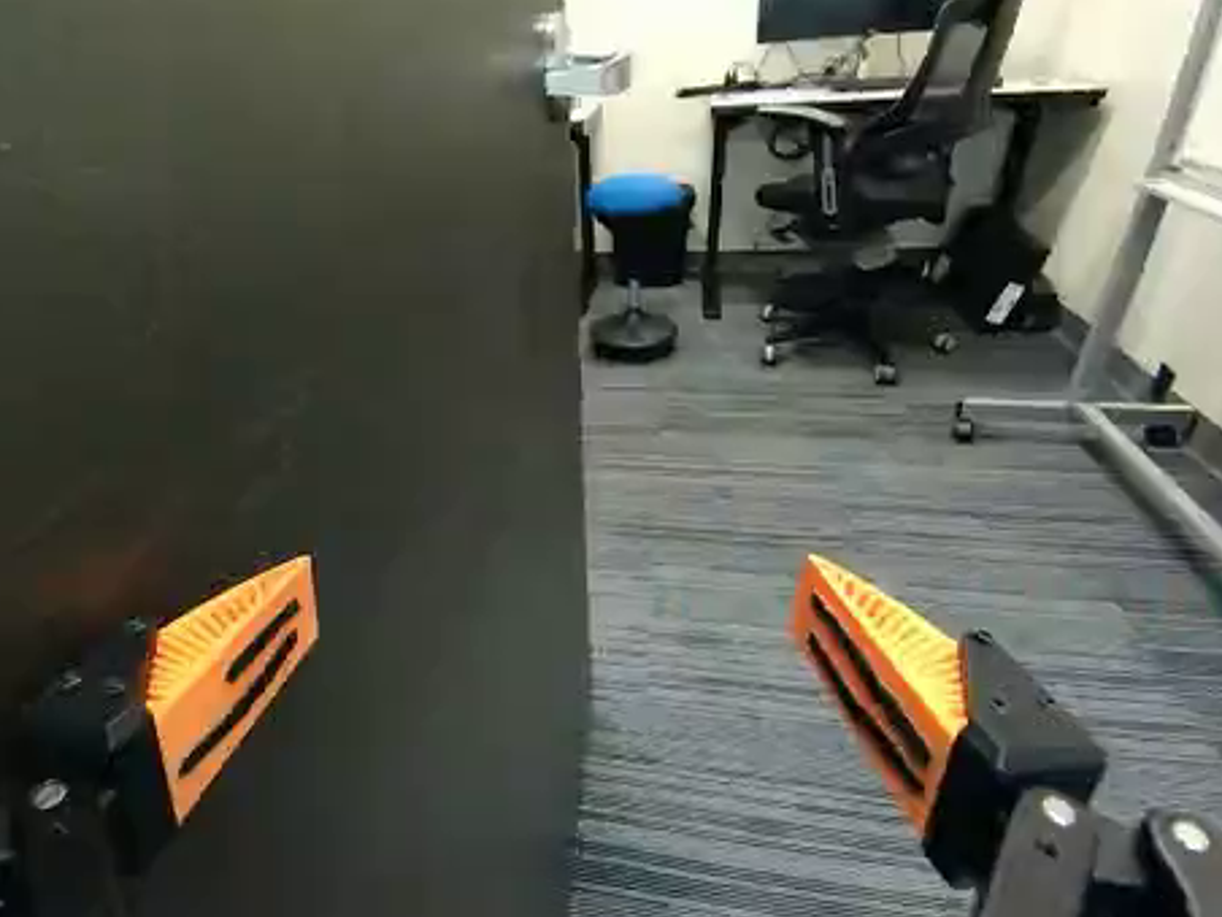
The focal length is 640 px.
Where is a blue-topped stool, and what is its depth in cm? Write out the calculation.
Location: (642, 209)
Edge pixels: (640, 174), (640, 361)
Span in pixels = 361 - 174 = 187 px
True span: about 61.5 cm
Distance = focal length * true span / span in pixels = 640 * 61.5 / 187 = 210.5 cm
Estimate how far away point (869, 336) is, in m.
2.177
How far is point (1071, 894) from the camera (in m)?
0.089
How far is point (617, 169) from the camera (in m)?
2.905
